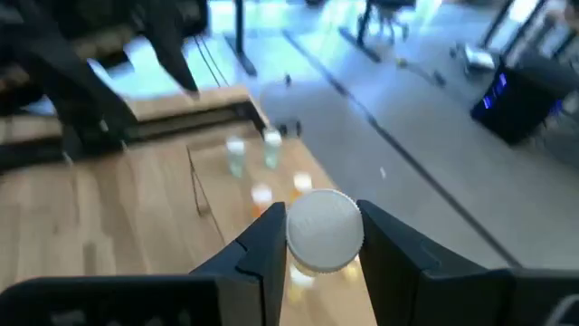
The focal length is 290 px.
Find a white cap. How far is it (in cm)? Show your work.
Pixel: (324, 230)
Edges: (324, 189), (324, 272)
Size in the image = 272 − 189 = 83 px
True size ≈ 2.6 cm
Depth = focal length × true size / size in the image = 290 × 2.6 / 83 = 9.1 cm
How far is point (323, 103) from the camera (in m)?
2.436
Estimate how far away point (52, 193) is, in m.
0.561
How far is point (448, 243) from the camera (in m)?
1.645
